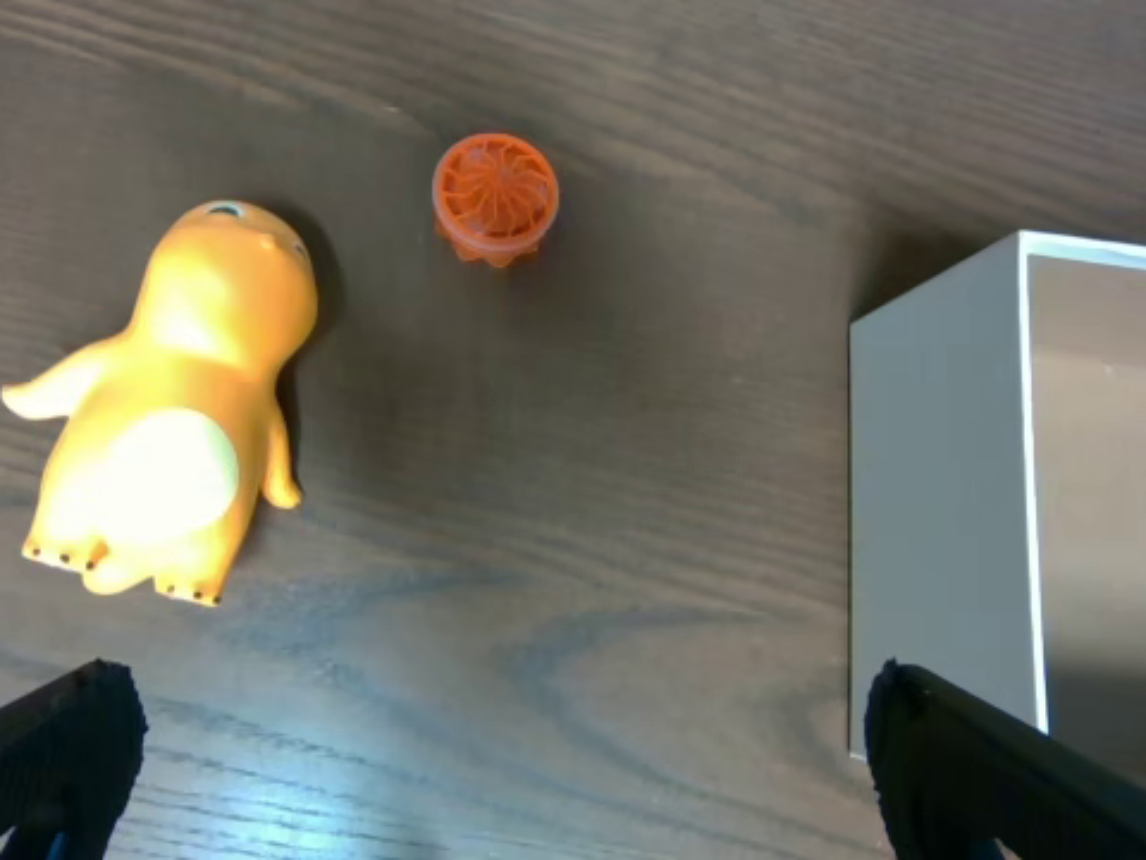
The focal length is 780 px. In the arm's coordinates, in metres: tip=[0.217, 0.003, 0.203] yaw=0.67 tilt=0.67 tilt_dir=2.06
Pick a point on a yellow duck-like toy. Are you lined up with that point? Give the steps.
Yellow duck-like toy: at (168, 455)
Where the gripper would land, going straight down: (417, 629)
Error right in the picture ≈ -0.082 m
Error up in the picture ≈ 0.055 m
Picture right, in the arm's axes = (cos(yaw), sin(yaw)) = (cos(0.67), sin(0.67)) = (0.784, 0.621)
Picture up, in the arm's axes = (-sin(yaw), cos(yaw)) = (-0.621, 0.784)
Move = error right × picture right + error up × picture up = -0.082 × (0.784, 0.621) + 0.055 × (-0.621, 0.784) = (-0.098, -0.008) m
Goal = tip + move = (0.217, 0.003) + (-0.098, -0.008) = (0.119, -0.005) m
Length of the move = √((-0.098)² + (-0.008)²) = 0.098 m
Lined up (within 0.02 m)? 0.098 ≥ 0.02, so no
